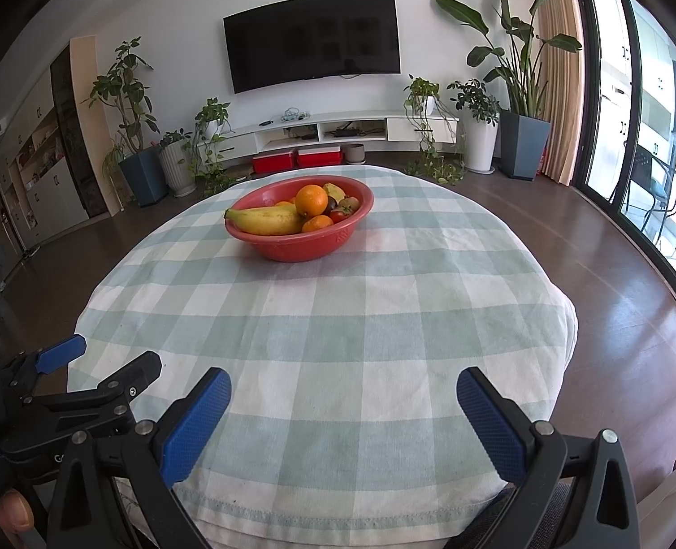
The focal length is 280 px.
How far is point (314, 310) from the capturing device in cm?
27.1

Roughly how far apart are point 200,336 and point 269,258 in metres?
0.132

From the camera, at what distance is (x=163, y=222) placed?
5.835ft

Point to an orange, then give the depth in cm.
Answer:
(312, 200), 30.5 cm

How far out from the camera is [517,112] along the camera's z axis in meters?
1.482

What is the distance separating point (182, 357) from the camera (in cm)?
23.5

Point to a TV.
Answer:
(315, 38)

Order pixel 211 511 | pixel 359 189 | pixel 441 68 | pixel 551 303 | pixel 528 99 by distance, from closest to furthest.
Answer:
pixel 211 511 < pixel 551 303 < pixel 359 189 < pixel 528 99 < pixel 441 68

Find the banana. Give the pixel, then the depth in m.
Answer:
(266, 220), 0.295 m

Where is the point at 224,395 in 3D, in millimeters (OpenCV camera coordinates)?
(-45, 47, 95)

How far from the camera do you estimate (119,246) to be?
1.645 metres

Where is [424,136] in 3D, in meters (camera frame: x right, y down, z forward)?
(0.608, -0.996, 1.723)

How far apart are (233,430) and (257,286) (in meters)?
0.170

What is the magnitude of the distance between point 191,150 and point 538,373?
8.201ft

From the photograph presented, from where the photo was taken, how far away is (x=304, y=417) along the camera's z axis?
0.607 ft

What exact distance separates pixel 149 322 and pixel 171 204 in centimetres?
225.8

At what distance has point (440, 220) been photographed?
1.281 feet

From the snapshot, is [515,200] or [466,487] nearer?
[466,487]

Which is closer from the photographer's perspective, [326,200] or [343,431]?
[343,431]

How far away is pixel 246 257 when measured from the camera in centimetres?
35.6
